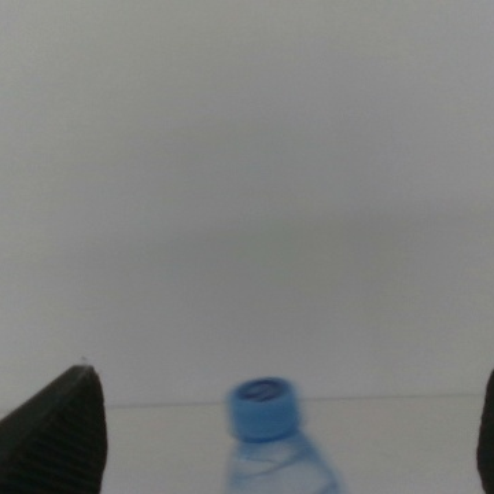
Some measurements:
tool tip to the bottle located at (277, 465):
155 millimetres
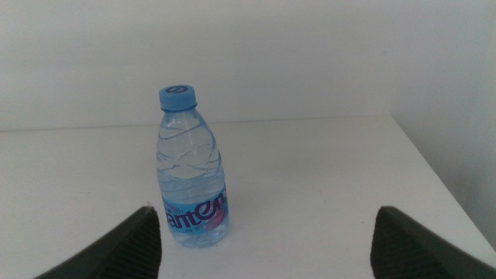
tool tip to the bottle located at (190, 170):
213 millimetres
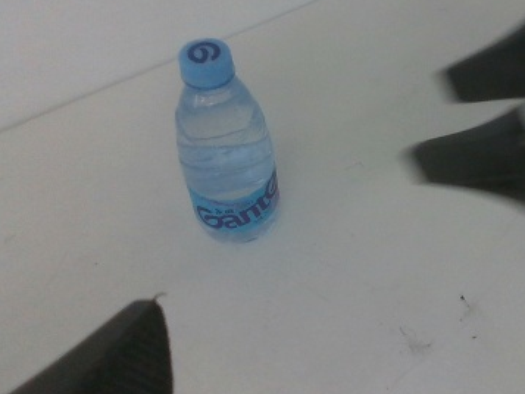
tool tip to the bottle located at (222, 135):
326 millimetres
